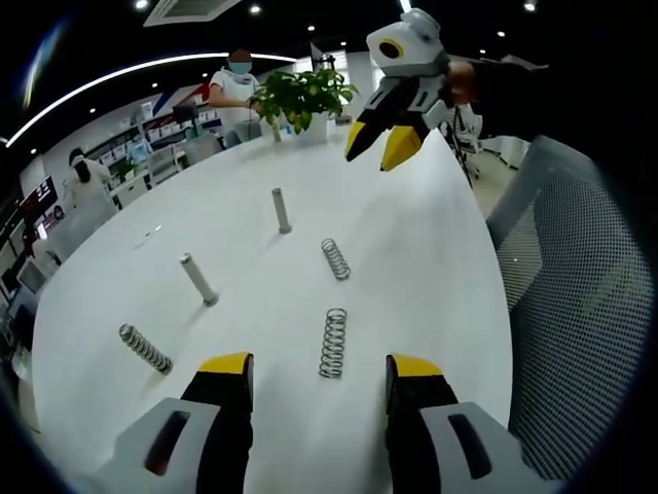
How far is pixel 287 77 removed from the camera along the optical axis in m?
0.586

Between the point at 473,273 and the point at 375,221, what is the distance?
0.139 meters

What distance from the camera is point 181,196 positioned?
0.513 m

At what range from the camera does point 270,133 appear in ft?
2.794

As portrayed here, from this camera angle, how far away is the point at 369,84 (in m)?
3.819

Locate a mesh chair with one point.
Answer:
(576, 310)

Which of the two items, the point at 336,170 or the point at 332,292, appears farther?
the point at 336,170

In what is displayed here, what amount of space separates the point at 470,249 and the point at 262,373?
24.4 cm

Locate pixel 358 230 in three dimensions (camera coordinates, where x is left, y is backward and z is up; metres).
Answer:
(-0.041, -0.262, 0.032)

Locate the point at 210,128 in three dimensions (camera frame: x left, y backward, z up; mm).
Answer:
(2824, -4168, 3170)

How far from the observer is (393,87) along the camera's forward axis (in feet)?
0.596

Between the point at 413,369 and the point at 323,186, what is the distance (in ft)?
1.159

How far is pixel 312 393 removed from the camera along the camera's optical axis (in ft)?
0.401

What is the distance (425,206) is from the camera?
29.5 cm

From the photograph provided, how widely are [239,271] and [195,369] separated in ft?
0.387

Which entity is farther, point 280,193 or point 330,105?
point 330,105

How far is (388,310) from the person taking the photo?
0.551 feet

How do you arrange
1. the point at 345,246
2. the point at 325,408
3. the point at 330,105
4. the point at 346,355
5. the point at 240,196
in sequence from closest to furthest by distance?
the point at 325,408, the point at 346,355, the point at 345,246, the point at 240,196, the point at 330,105
